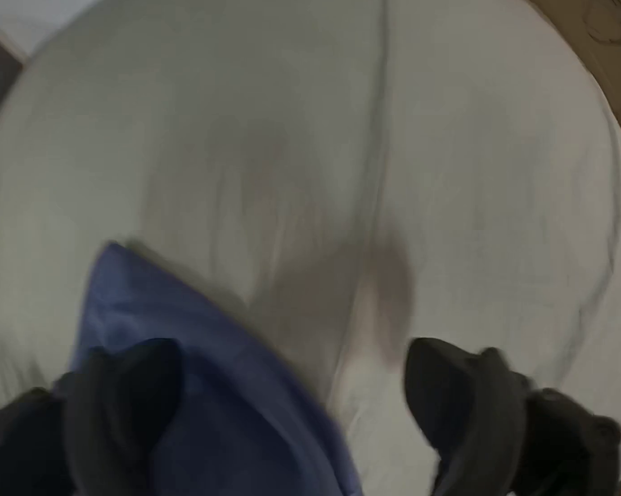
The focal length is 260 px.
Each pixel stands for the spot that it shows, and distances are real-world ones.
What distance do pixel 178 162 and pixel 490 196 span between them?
0.17 meters

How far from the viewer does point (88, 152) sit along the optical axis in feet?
0.43

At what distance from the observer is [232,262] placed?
0.364 feet

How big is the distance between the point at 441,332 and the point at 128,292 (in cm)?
14.9

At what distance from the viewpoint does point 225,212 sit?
0.380 feet

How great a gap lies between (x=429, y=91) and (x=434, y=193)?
72mm

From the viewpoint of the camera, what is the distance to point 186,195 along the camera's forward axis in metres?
0.12

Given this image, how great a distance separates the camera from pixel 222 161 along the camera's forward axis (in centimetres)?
12.2

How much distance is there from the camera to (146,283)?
0.10 metres

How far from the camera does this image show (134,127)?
13.1cm

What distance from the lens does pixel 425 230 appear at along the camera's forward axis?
0.11 m

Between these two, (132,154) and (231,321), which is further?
(132,154)

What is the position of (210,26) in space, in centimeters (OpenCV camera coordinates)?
(-8.2, -19.0, 15.1)

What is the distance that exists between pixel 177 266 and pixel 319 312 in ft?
0.23

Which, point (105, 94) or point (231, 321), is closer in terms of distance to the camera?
point (231, 321)

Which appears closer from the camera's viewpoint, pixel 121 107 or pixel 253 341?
pixel 253 341

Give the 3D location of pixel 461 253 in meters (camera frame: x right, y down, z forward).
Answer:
(0.072, 0.003, 0.109)

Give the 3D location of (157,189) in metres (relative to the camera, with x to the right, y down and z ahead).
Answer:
(-0.083, -0.031, 0.120)

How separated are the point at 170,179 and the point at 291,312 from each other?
9.5 centimetres

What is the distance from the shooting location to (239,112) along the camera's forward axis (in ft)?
0.42

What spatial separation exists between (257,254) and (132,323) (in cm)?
7.6
